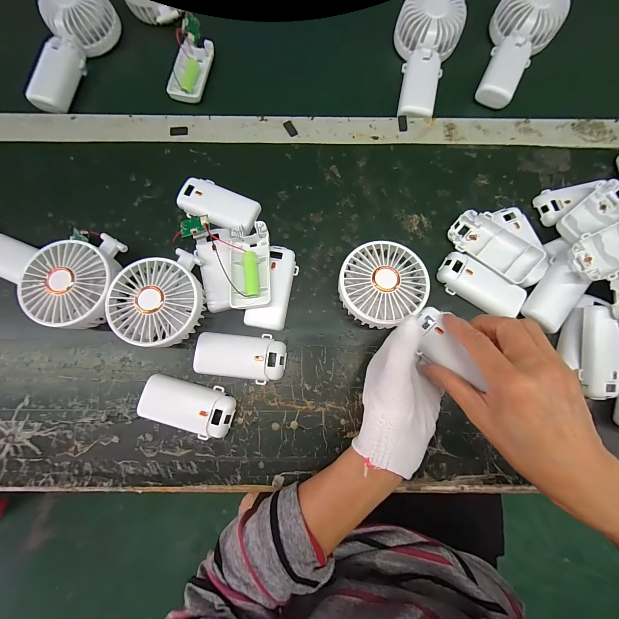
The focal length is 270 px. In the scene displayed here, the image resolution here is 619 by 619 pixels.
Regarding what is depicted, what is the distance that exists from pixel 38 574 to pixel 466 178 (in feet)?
5.399

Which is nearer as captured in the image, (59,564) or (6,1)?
(6,1)

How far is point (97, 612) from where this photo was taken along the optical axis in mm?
897

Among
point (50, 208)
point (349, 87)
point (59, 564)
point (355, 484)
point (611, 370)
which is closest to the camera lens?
point (355, 484)

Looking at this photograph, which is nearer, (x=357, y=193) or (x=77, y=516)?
(x=357, y=193)

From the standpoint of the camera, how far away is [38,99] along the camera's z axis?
1.194 ft

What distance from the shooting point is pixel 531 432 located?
17.9cm

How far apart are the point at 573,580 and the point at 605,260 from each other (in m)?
1.234

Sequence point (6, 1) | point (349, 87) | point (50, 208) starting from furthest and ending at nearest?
point (6, 1), point (349, 87), point (50, 208)

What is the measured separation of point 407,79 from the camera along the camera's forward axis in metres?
0.373

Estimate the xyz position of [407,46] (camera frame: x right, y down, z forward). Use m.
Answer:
(0.139, -0.371, 0.387)

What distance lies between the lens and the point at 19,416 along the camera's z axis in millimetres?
284

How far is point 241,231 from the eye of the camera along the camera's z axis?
1.002 ft

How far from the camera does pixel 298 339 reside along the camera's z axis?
0.981 ft

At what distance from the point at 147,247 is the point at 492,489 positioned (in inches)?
17.70

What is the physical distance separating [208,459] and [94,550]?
111.9 centimetres

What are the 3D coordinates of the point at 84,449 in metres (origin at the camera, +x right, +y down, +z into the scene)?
(-0.227, 0.141, 0.277)

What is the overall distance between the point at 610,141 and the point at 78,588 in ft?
5.612

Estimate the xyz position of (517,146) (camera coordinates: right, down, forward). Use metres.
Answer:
(0.270, -0.212, 0.356)

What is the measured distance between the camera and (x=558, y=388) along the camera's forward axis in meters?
0.183

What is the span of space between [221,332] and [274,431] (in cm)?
11.7

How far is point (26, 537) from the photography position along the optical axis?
95.6 centimetres

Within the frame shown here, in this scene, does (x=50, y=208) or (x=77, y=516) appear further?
(x=77, y=516)
